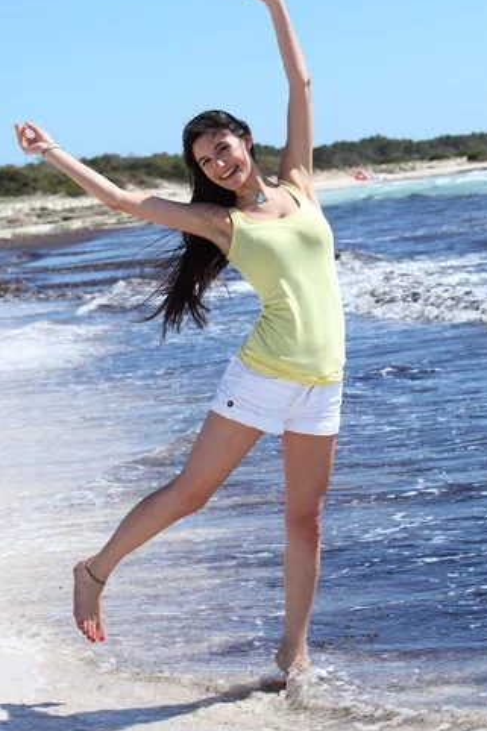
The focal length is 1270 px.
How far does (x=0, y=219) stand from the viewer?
55.3m

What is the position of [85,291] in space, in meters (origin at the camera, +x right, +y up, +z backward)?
(-2.81, 1.31, -22.59)

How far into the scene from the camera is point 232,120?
4024 mm

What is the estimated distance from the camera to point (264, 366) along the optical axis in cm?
390

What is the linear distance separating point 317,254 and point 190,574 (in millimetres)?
1908

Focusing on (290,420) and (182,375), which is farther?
(182,375)

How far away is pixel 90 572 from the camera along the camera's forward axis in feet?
13.7

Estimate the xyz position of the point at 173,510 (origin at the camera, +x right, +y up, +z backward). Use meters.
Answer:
(-0.22, -0.46, -4.00)

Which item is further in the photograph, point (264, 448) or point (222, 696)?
point (264, 448)

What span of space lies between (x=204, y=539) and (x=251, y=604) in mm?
935

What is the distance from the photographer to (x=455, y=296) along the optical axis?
14944mm

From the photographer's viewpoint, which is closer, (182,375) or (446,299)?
(182,375)

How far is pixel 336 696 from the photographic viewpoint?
4.00m

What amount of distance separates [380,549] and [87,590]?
5.61ft

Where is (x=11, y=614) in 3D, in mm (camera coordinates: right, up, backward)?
(-888, -955, -4887)

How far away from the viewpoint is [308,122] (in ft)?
14.0

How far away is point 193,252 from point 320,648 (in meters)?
1.46

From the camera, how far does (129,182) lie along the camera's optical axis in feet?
230

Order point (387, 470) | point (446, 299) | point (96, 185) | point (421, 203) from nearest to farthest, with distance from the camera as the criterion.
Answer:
point (96, 185) → point (387, 470) → point (446, 299) → point (421, 203)

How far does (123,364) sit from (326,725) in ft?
28.3

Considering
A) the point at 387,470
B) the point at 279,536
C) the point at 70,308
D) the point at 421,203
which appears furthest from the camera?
the point at 421,203

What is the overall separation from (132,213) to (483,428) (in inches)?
164

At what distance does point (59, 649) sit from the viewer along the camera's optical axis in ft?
14.9
